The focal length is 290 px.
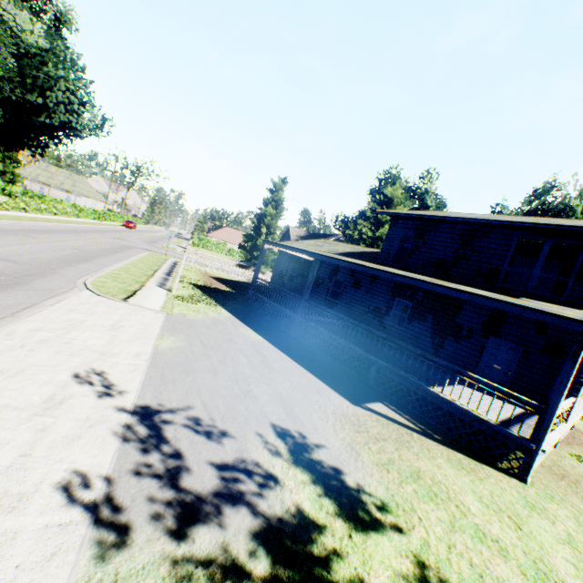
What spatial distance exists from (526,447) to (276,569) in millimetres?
7664

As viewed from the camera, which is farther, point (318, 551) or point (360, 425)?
point (360, 425)

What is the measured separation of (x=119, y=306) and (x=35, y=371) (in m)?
5.54

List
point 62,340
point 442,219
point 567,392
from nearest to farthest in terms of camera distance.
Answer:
point 62,340, point 567,392, point 442,219

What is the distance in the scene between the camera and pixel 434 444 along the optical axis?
810cm

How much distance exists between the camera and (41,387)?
17.3 ft

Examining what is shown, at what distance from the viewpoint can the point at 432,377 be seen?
11.6 meters

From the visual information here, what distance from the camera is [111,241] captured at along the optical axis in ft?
95.9

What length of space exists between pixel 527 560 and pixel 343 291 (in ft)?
50.0

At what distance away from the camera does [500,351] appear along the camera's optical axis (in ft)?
41.3

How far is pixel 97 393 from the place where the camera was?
563cm

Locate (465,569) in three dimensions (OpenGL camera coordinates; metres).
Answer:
(2.61, -4.18, -4.38)

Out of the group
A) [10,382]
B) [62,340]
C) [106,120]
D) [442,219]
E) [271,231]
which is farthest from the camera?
[271,231]

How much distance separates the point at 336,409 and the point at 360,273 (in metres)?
11.8

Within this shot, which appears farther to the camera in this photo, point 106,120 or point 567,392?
point 106,120

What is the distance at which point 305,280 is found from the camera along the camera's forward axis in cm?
2248

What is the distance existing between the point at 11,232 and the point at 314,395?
21.6 m

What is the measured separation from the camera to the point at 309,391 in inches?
352

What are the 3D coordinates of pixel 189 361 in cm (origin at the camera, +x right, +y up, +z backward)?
(-292, -200, -838)

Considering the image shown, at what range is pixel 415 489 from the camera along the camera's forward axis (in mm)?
5887

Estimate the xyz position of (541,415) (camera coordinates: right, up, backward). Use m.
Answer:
(6.45, -3.21, -7.52)

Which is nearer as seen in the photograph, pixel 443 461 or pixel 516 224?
pixel 443 461

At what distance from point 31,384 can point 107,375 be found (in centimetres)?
131
